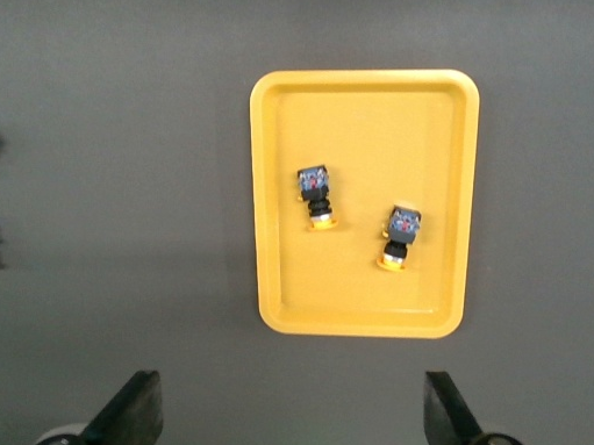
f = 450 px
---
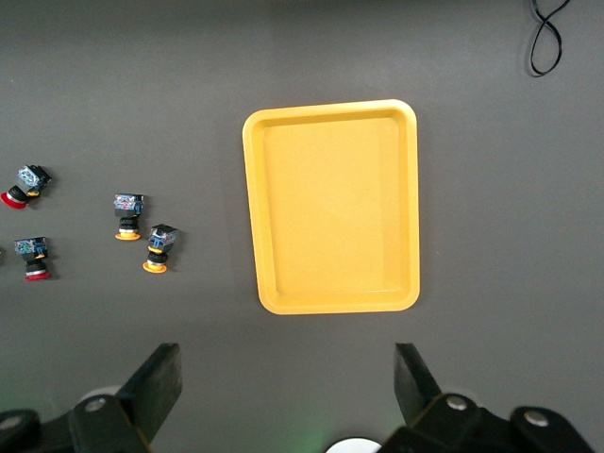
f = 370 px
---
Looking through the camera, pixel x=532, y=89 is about 0.54 metres away.
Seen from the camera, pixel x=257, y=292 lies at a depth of 0.65 metres.
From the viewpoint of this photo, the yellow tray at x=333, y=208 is 0.60 metres away.
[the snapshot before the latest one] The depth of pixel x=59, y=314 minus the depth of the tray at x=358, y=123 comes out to 0.13 metres.
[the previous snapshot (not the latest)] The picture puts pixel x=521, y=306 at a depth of 0.58 metres.
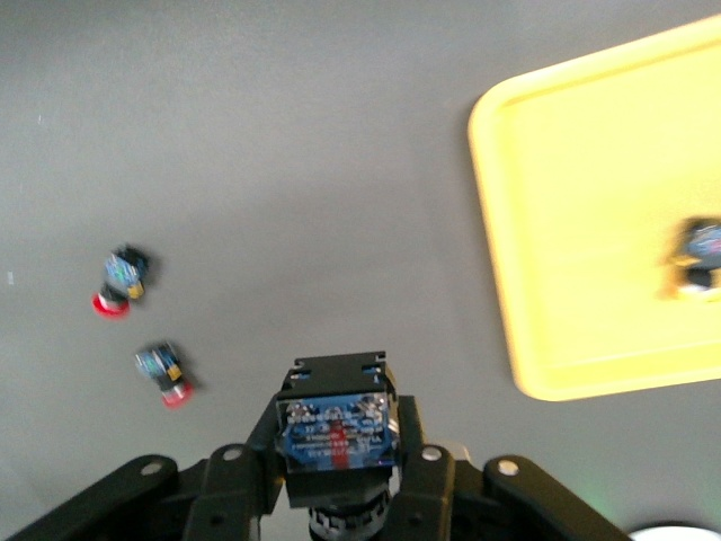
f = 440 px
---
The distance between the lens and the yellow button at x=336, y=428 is 0.12 metres.
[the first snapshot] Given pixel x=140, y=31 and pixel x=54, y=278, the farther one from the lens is pixel x=54, y=278.
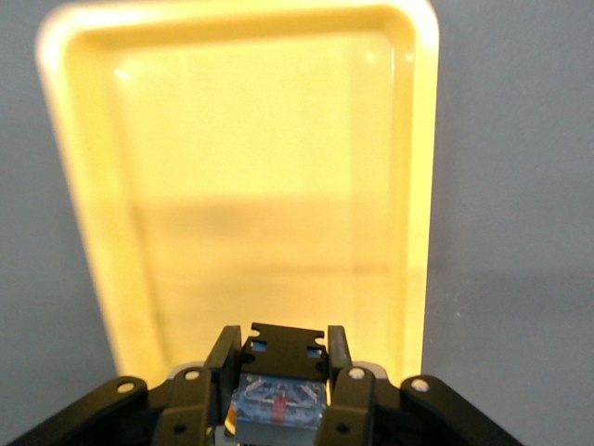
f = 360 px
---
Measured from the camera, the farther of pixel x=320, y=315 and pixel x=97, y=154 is pixel x=320, y=315.
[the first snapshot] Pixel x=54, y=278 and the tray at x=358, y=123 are 0.49 metres apart.
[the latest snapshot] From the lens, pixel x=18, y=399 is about 0.39 metres away.
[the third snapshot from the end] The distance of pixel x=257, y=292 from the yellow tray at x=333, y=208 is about 0.20 metres.
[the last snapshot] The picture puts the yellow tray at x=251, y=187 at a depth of 0.29 metres.
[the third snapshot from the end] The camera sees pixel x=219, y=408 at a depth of 0.70 metres.
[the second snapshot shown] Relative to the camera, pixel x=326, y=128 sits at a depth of 0.58 metres.
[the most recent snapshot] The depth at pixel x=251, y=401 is 0.14 metres.
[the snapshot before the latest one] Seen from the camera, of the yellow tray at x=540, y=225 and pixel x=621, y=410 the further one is pixel x=621, y=410.
